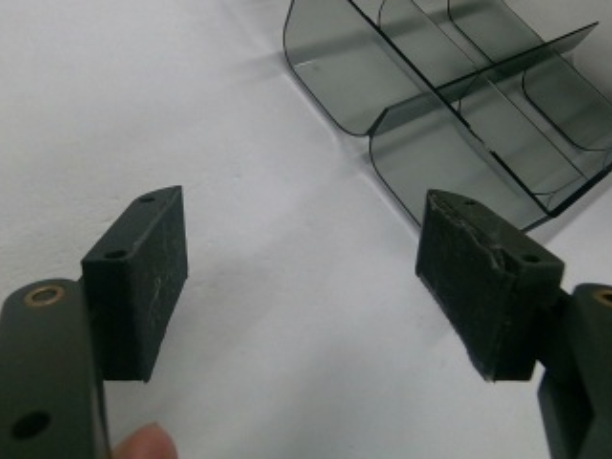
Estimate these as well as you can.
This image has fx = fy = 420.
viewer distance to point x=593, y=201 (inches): 8.4
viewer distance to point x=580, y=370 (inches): 2.5
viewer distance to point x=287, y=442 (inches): 4.5
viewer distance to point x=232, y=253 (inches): 5.4
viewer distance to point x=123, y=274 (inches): 2.7
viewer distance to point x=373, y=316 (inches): 5.6
